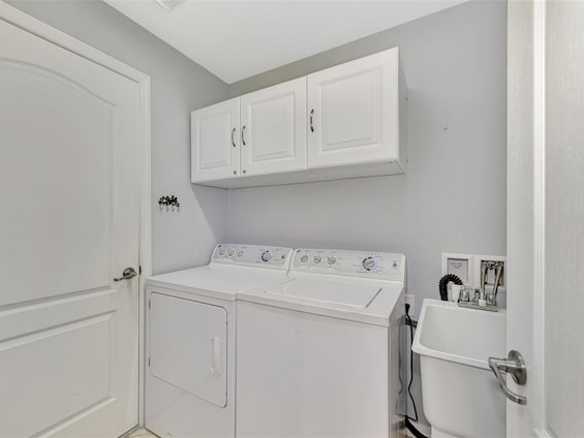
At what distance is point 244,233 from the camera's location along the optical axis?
2.41 metres

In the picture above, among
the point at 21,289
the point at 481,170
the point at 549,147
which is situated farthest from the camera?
the point at 481,170

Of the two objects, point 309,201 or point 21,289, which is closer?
point 21,289

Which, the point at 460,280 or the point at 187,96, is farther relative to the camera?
the point at 187,96

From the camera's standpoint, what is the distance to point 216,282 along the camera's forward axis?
164cm

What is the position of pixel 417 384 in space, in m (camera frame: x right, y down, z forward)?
(0.77, 1.03, 1.71)

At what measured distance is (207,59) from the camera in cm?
214

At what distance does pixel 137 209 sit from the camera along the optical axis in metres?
1.73

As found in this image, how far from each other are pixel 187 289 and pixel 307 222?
1001mm

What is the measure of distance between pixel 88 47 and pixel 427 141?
207 cm

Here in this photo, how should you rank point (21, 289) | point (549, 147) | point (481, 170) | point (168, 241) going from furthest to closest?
point (168, 241) → point (481, 170) → point (21, 289) → point (549, 147)

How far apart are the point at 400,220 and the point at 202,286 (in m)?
1.32

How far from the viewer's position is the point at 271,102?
1.78 metres

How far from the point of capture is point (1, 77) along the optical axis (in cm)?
115

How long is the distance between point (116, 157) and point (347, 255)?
62.5 inches

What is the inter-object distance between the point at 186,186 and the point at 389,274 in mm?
1601

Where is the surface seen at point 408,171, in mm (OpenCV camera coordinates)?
(752, -305, 1784)

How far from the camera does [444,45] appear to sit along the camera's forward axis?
5.58 feet

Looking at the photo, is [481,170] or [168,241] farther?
[168,241]

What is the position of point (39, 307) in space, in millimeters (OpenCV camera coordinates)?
(-1245, 436, 1271)

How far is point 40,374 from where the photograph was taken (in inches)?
49.9

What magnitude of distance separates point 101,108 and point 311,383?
73.6 inches

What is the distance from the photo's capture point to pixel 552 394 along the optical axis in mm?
580
